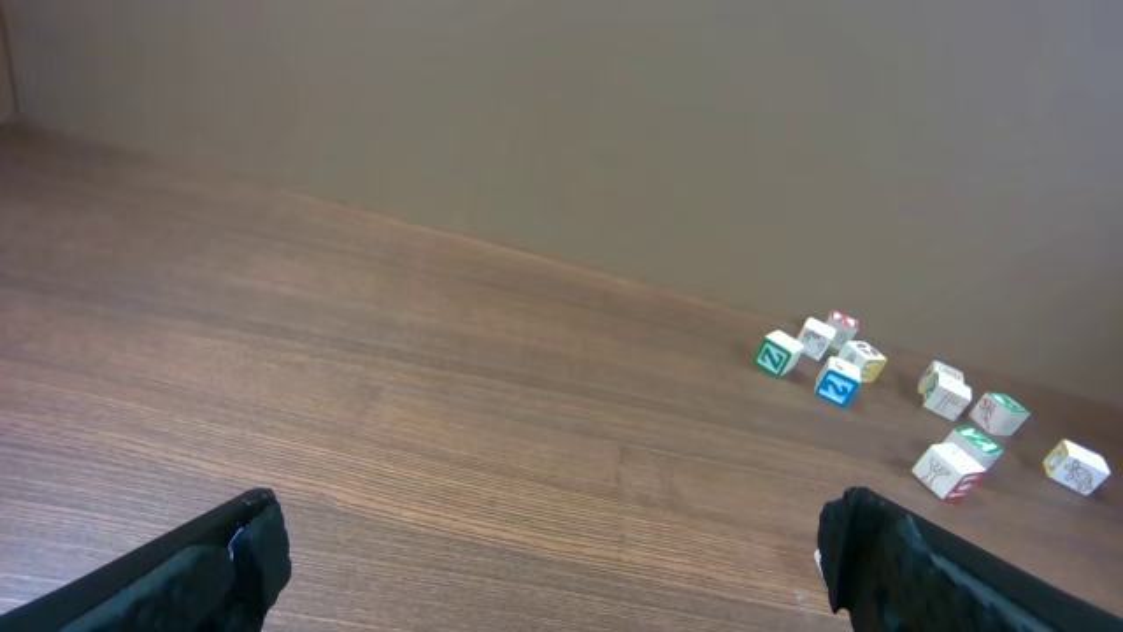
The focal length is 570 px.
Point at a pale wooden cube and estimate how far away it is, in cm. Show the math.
Position in the image: (950, 473)
Opposite edges: (932, 489), (963, 451)
Span in pixels = √((963 - 932)² + (489 - 451)²) = 49 px
Physical span ≈ 3.8 cm
Depth = focal length · physical span / span in pixels = 570 · 3.8 / 49 = 44.2 cm
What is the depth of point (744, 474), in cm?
39.8
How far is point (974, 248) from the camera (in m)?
0.612
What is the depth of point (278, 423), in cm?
32.7
